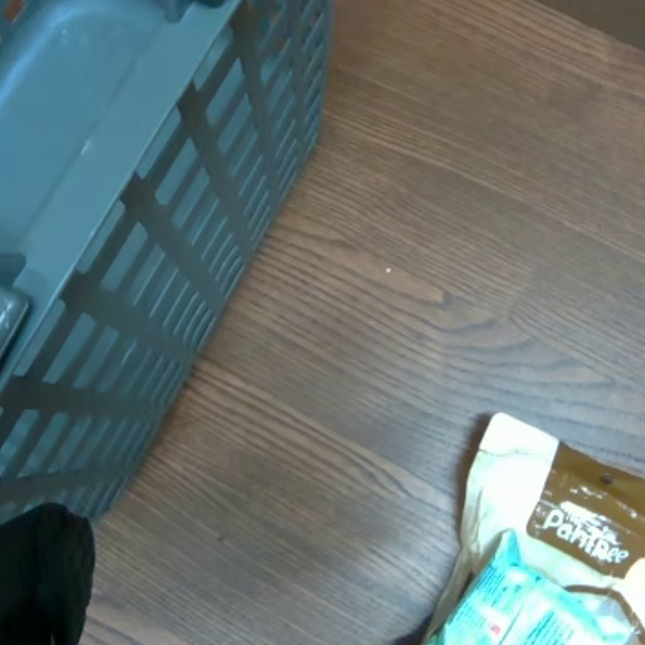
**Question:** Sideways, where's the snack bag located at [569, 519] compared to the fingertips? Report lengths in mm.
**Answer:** 119 mm right.

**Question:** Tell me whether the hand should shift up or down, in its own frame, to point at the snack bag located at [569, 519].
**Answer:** Down.

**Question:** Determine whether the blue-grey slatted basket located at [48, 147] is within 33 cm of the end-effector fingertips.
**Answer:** No.

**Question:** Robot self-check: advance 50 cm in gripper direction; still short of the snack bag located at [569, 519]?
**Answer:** No.

